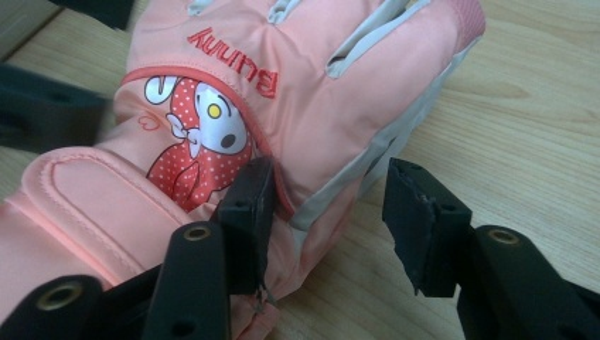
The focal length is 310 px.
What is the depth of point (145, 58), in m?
0.085
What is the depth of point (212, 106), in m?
0.079
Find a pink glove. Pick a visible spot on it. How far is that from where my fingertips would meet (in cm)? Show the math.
Where the fingertips would meet: at (323, 187), depth ≈ 11.2 cm
Pink glove: at (299, 81), depth ≈ 8.3 cm
Ahead = object depth - fingertip depth = 8.3 - 11.2 = -2.9 cm
Right of the fingertips ≈ -0.9 cm
Down from the fingertips ≈ -3.0 cm
Distance = sqrt(ahead^2 + right^2 + down^2) = sqrt((-2.9)^2 + (-0.9)^2 + (-3.0)^2) = 4.3 cm
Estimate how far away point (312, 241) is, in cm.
9.9
